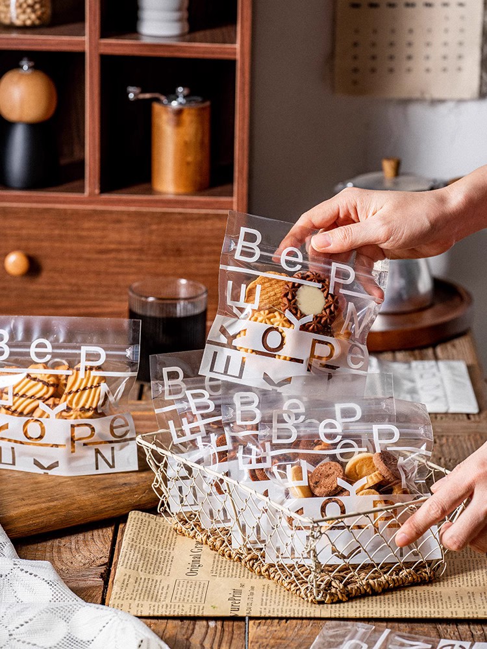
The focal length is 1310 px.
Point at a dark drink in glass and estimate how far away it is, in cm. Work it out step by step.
Location: (167, 317)
Edge pixels: (147, 381), (180, 278)
Span in pixels = √((180 − 147)² + (381 − 278)²) = 108 px
Physical span ≈ 11.6 cm
Depth = focal length × physical span / span in pixels = 1310 × 11.6 / 108 = 140.7 cm
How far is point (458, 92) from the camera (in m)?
1.74
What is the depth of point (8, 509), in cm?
112.8
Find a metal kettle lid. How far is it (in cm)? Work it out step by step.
Location: (391, 179)
Edge pixels: (345, 180), (434, 181)
Span in pixels = √((434 − 345)² + (181 − 180)²) = 89 px
Physical span ≈ 10.6 cm
Depth = focal length × physical span / span in pixels = 1310 × 10.6 / 89 = 156.0 cm
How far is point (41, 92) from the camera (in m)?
1.53
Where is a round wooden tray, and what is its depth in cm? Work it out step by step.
Location: (424, 321)
Edge pixels: (368, 346), (471, 302)
Span in pixels = √((471 − 368)² + (346 − 302)²) = 112 px
Physical span ≈ 13.4 cm
Depth = focal length × physical span / span in pixels = 1310 × 13.4 / 112 = 156.7 cm
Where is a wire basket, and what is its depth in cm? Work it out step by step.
Location: (293, 535)
Edge pixels: (155, 490), (441, 574)
Span in pixels = √((441 − 155)² + (574 − 490)²) = 298 px
Physical span ≈ 24.2 cm
Depth = focal length × physical span / span in pixels = 1310 × 24.2 / 298 = 106.4 cm
